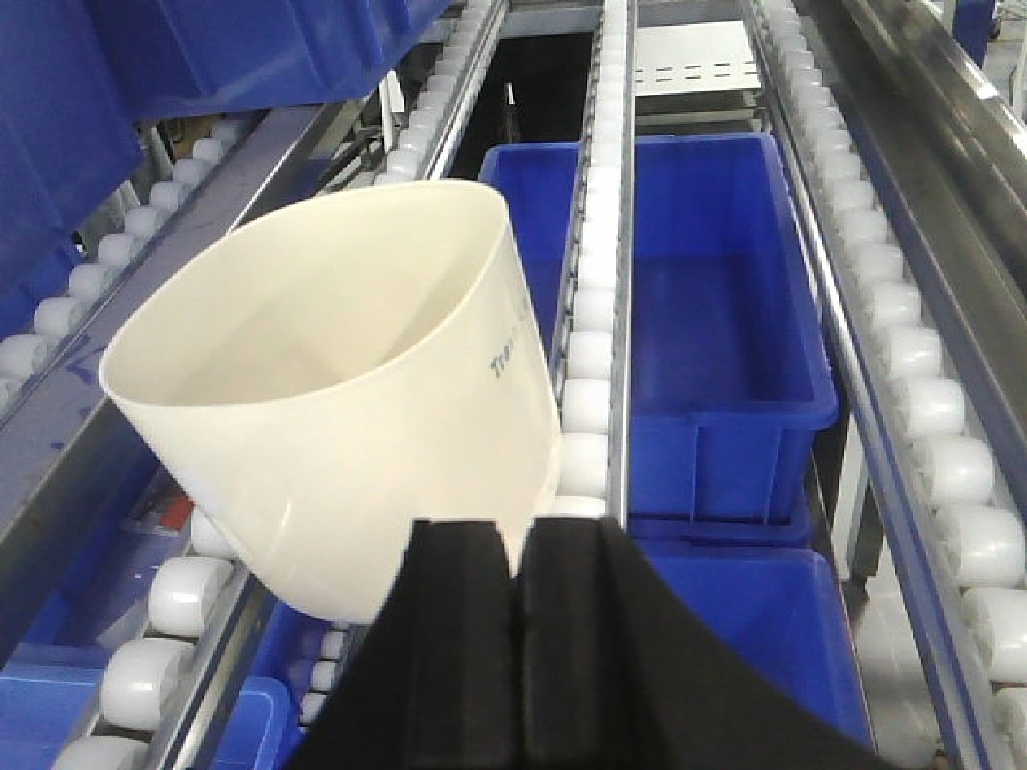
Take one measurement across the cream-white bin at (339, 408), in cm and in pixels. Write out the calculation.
Actual size ≈ 12.7 cm
Edges: (173, 475), (537, 330)
Size in the image = sqrt((537 - 173)^2 + (475 - 330)^2) = 392 px
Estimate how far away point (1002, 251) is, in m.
0.40
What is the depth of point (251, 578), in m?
0.32
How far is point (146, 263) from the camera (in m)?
0.44
